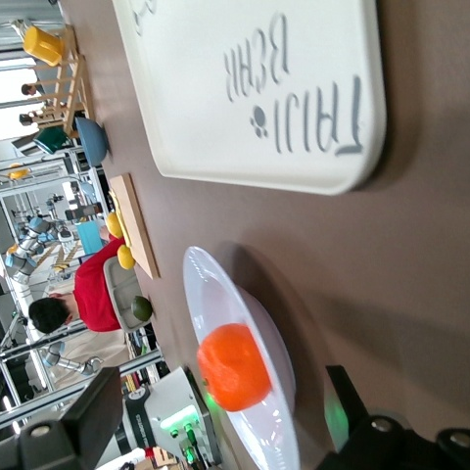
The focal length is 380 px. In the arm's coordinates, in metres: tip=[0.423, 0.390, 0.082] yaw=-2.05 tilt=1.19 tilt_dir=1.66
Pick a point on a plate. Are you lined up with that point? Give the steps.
Plate: at (263, 426)
Going straight down, the gripper lands at: (367, 311)
Gap right in the picture ≈ -0.062 m
Gap up in the picture ≈ -0.207 m
Picture right, in the arm's axes = (cos(yaw), sin(yaw)) = (cos(-2.05), sin(-2.05)) = (-0.461, -0.887)
Picture up, in the arm's axes = (-sin(yaw), cos(yaw)) = (0.887, -0.461)
Move = gap right × picture right + gap up × picture up = -0.062 × (-0.461, -0.887) + (-0.207) × (0.887, -0.461) = (-0.155, 0.150) m
New position = tip + move = (0.423, 0.390) + (-0.155, 0.150) = (0.268, 0.540) m
Length of the move = √((-0.155)² + 0.150²) = 0.216 m
Lined up (within 0.02 m)? 0.216 ≥ 0.02, so no
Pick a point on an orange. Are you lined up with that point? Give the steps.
Orange: at (233, 371)
Going straight down, the gripper lands at: (367, 311)
Gap right in the picture ≈ -0.075 m
Gap up in the picture ≈ -0.124 m
Picture right, in the arm's axes = (cos(yaw), sin(yaw)) = (cos(-2.05), sin(-2.05)) = (-0.461, -0.887)
Picture up, in the arm's axes = (-sin(yaw), cos(yaw)) = (0.887, -0.461)
Move = gap right × picture right + gap up × picture up = -0.075 × (-0.461, -0.887) + (-0.124) × (0.887, -0.461) = (-0.075, 0.124) m
New position = tip + move = (0.423, 0.390) + (-0.075, 0.124) = (0.348, 0.514) m
Length of the move = √((-0.075)² + 0.124²) = 0.145 m
Lined up (within 0.02 m)? 0.145 ≥ 0.02, so no
